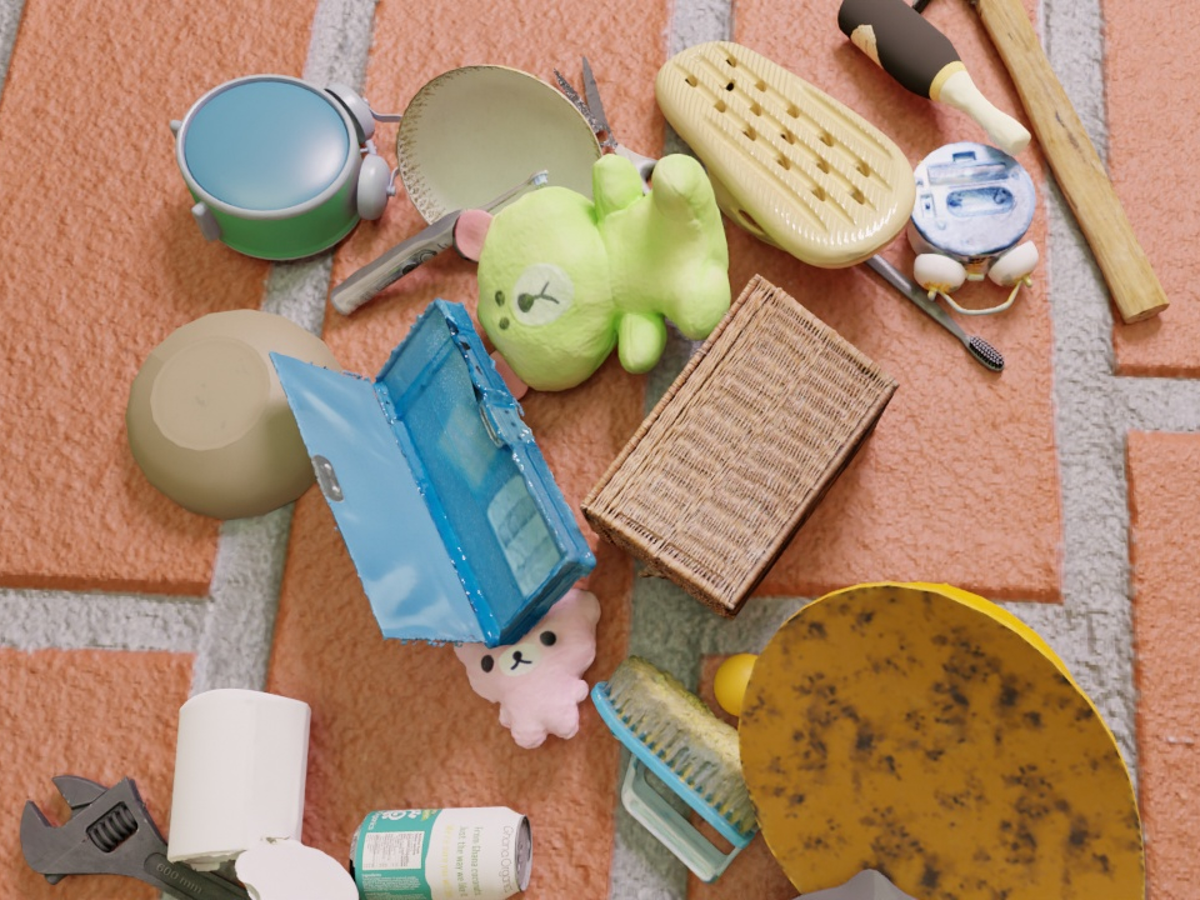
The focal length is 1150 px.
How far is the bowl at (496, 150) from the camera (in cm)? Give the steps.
Opposite edges: (396, 145), (600, 147)
Physical span across the view ≈ 14.6 cm
Apparent span = √((600 - 396)² + (147 - 145)²) = 204 px
Distance from the camera = focal length × physical span / apparent span = 1150 × 14.6 / 204 = 82.3 cm
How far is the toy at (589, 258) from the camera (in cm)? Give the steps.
Opposite edges: (476, 278), (729, 278)
Physical span across the view ≈ 17.0 cm
Apparent span = 729 - 476 = 253 px
Distance from the camera = focal length × physical span / apparent span = 1150 × 17.0 / 253 = 77.3 cm
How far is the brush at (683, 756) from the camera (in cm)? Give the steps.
Opposite edges: (592, 688), (753, 837)
Physical span across the view ≈ 13.7 cm
Apparent span = √((753 - 592)² + (837 - 688)²) = 219 px
Distance from the camera = focal length × physical span / apparent span = 1150 × 13.7 / 219 = 71.9 cm
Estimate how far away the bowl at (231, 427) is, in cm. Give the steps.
Opposite edges: (140, 369), (339, 369)
Physical span across the view ≈ 13.8 cm
Apparent span = 339 - 140 = 199 px
Distance from the camera = focal length × physical span / apparent span = 1150 × 13.8 / 199 = 79.7 cm
